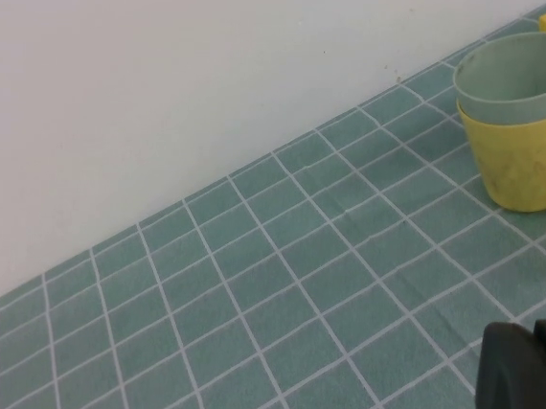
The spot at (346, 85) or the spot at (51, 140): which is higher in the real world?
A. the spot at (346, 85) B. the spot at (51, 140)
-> B
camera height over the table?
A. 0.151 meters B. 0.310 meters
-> B
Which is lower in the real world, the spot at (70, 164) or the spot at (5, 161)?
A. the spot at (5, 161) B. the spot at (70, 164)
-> B
